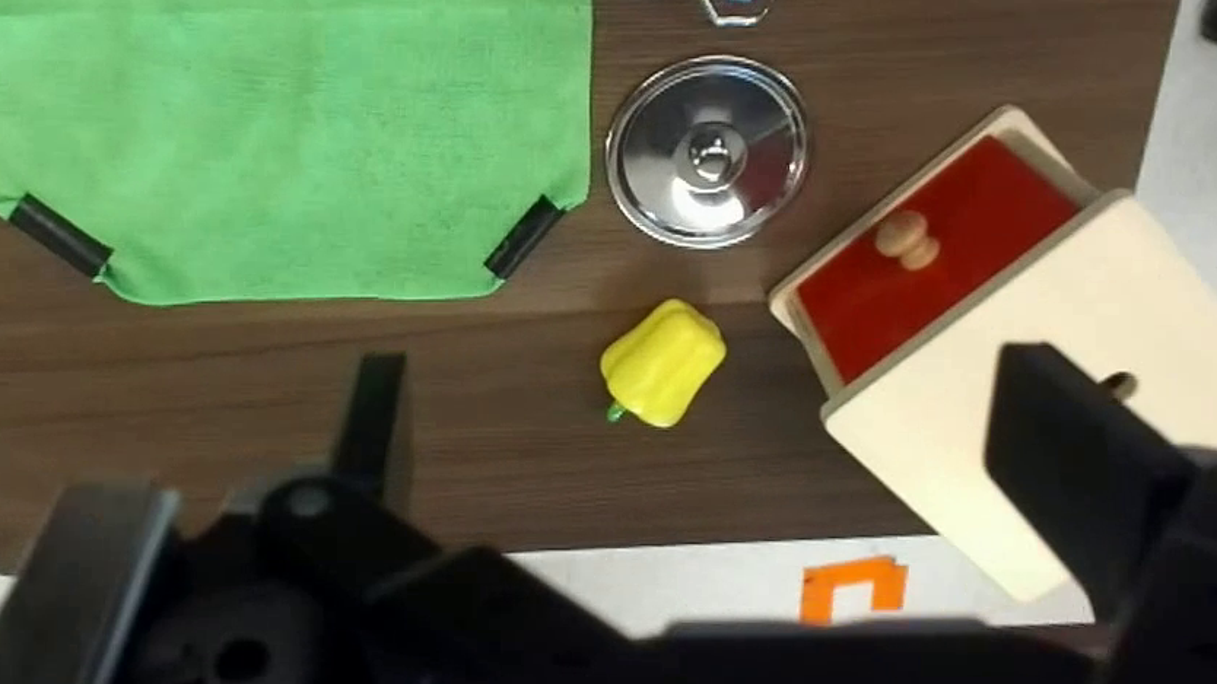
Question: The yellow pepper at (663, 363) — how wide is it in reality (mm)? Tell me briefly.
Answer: Best guess: 50 mm.

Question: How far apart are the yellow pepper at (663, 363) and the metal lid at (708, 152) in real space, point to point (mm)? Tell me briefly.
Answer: Close to 105 mm.

